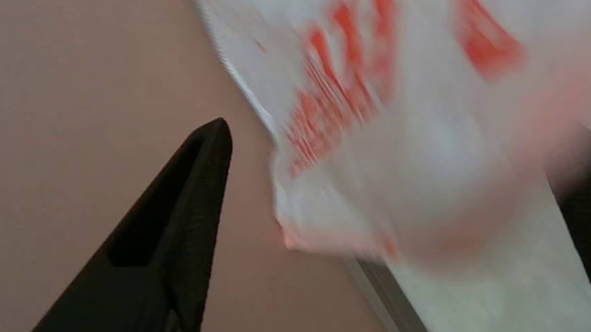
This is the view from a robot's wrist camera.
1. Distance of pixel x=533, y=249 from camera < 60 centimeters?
Yes
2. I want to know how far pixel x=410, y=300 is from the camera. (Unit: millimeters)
412 millimeters or so.
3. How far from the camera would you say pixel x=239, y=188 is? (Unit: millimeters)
That's 342 millimeters.
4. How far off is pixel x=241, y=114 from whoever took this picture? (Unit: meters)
Close to 0.369 meters.
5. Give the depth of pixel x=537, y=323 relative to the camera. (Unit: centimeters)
Depth: 35.9 centimeters.
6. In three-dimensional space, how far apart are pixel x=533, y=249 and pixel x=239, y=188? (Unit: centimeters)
Somewhere around 24.0 centimeters.
